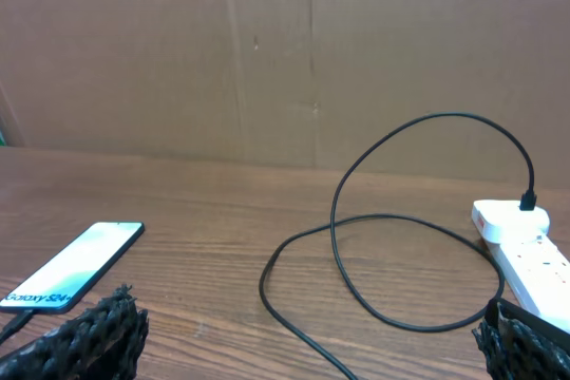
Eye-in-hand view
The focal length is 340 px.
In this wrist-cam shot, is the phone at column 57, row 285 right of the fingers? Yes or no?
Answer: no
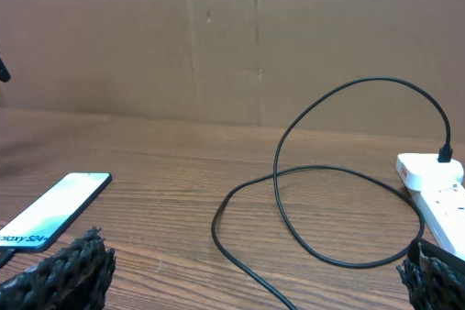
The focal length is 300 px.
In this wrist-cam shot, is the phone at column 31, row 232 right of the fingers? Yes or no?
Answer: no
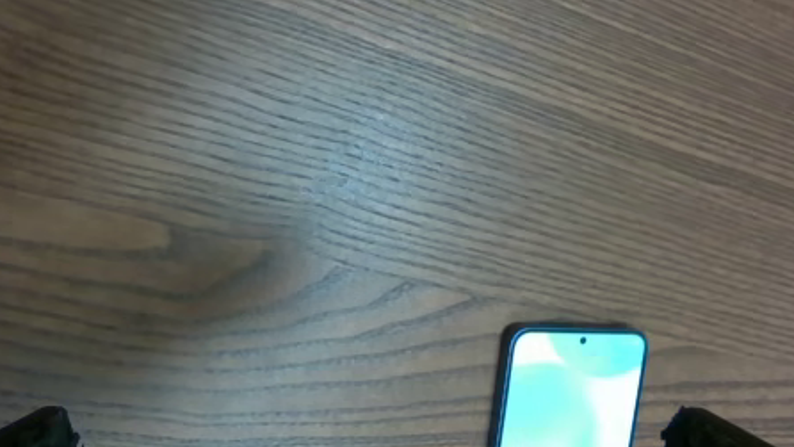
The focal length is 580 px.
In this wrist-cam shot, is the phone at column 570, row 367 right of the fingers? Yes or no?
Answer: yes
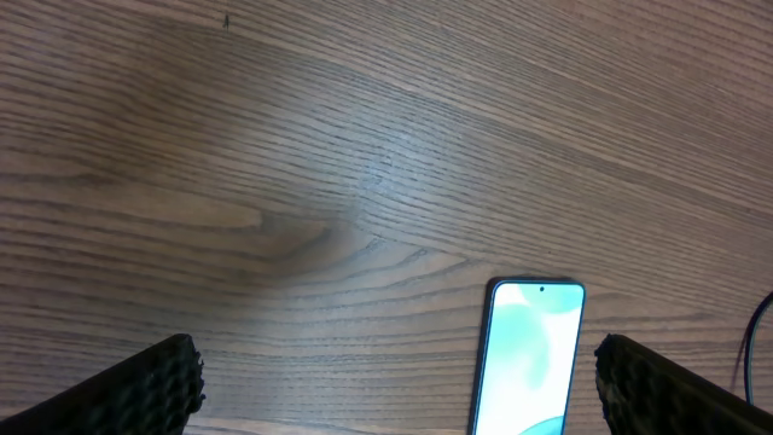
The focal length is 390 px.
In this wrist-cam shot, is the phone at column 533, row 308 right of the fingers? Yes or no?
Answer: yes
